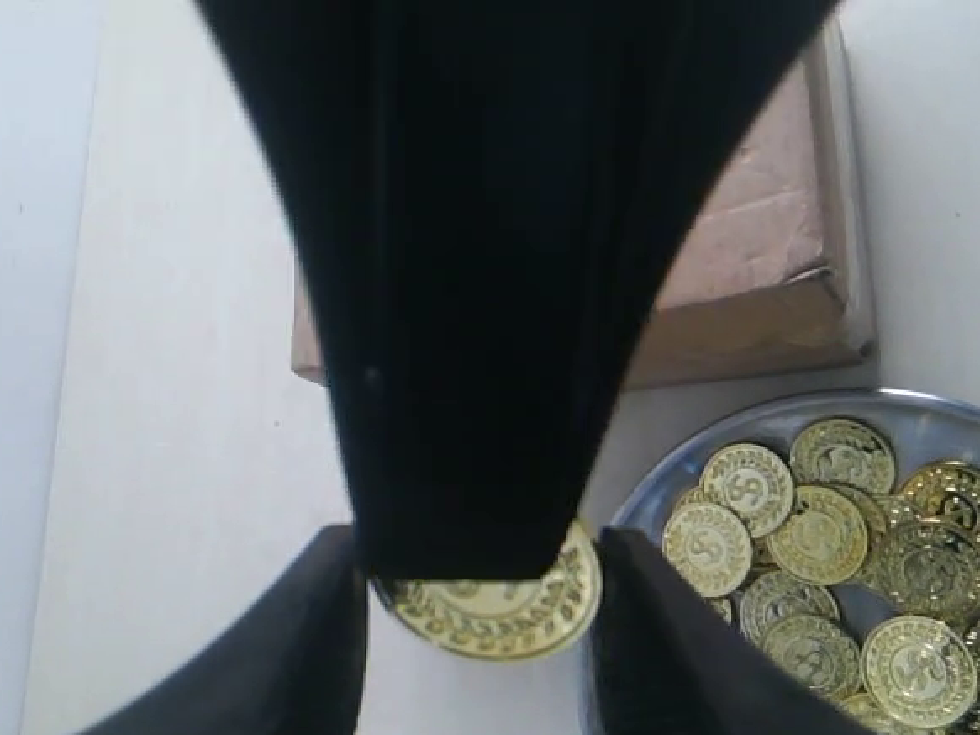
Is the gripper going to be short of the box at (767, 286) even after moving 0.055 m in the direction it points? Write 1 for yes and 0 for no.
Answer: 1
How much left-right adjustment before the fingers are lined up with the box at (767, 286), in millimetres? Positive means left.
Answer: -74
